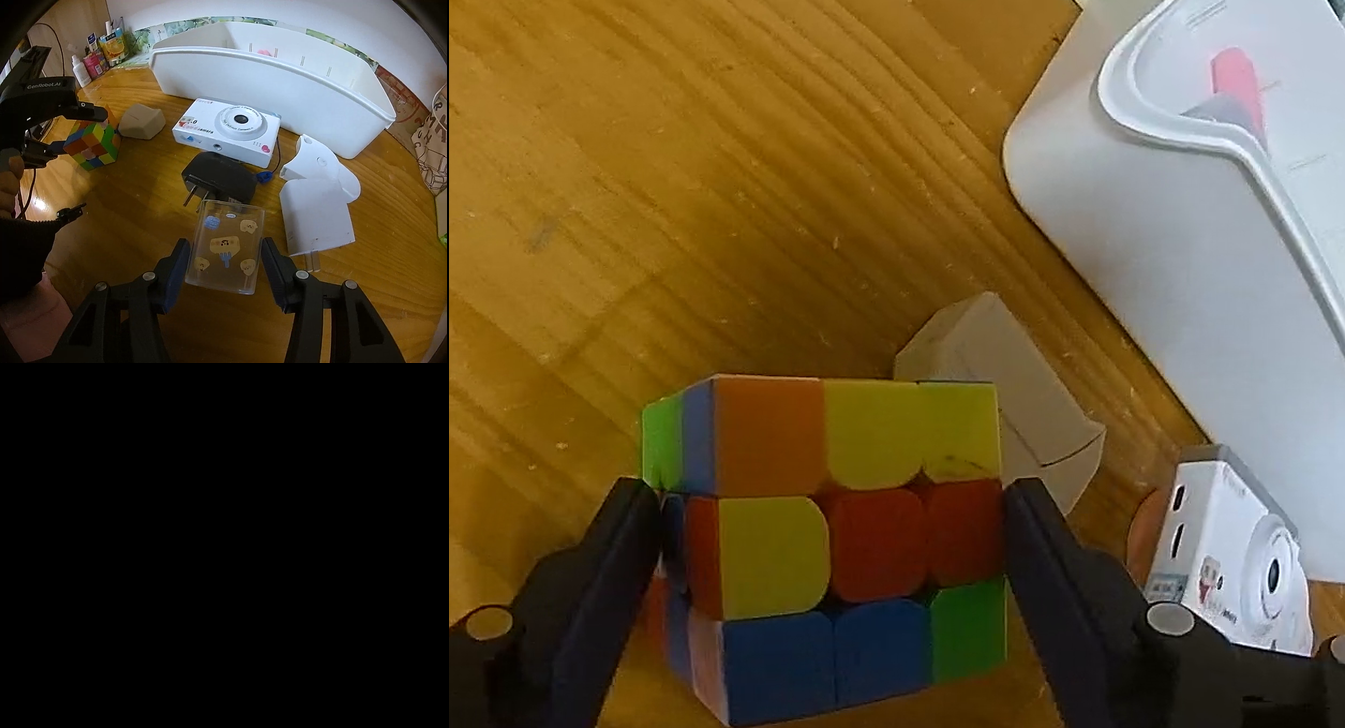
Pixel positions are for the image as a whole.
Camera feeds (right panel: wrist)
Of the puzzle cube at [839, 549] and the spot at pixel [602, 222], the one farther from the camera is the spot at pixel [602, 222].
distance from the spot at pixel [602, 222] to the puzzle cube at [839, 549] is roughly 0.093 m
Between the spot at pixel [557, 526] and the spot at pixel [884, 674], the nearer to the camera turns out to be the spot at pixel [884, 674].
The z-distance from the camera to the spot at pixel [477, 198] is 0.121 m.
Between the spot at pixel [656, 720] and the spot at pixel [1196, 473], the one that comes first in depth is the spot at pixel [656, 720].
